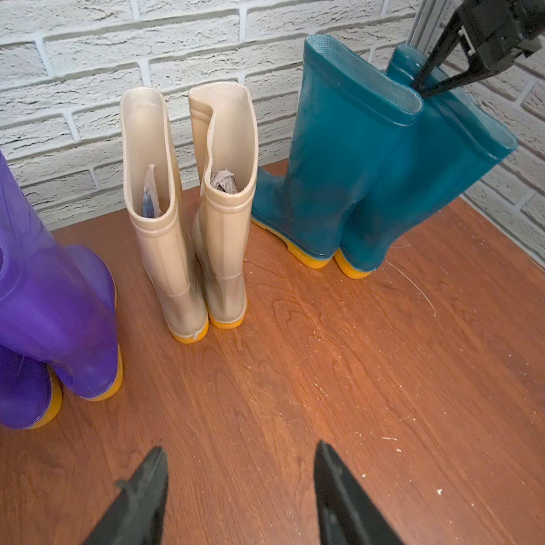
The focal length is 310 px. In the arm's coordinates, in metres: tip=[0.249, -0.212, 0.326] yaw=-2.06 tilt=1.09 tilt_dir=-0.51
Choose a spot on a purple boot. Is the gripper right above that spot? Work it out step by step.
Purple boot: pixel (30, 290)
Spot straight below the gripper: (233, 497)
Error right in the picture ≈ -0.141 m
Error up in the picture ≈ 0.102 m
Picture right, in the arm's axes = (cos(yaw), sin(yaw)) = (cos(-2.06), sin(-2.06)) = (-0.470, -0.883)
Picture up, in the arm's axes = (-sin(yaw), cos(yaw)) = (0.883, -0.470)
Move = error right × picture right + error up × picture up = -0.141 × (-0.470, -0.883) + 0.102 × (0.883, -0.470) = (0.156, 0.077) m
Goal = tip + move = (0.249, -0.212) + (0.156, 0.077) = (0.405, -0.135) m
Length of the move = √(0.156² + 0.077²) = 0.174 m
Lined up (within 0.02 m)? 0.174 ≥ 0.02, so no
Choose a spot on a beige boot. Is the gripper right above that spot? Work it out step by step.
Beige boot: pixel (148, 148)
Spot straight below the gripper: (233, 497)
Error right in the picture ≈ -0.093 m
Error up in the picture ≈ 0.271 m
Picture right, in the arm's axes = (cos(yaw), sin(yaw)) = (cos(-2.06), sin(-2.06)) = (-0.470, -0.883)
Picture up, in the arm's axes = (-sin(yaw), cos(yaw)) = (0.883, -0.470)
Move = error right × picture right + error up × picture up = -0.093 × (-0.470, -0.883) + 0.271 × (0.883, -0.470) = (0.283, -0.045) m
Goal = tip + move = (0.249, -0.212) + (0.283, -0.045) = (0.532, -0.257) m
Length of the move = √(0.283² + (-0.045)²) = 0.287 m
Lined up (within 0.02 m)? 0.287 ≥ 0.02, so no
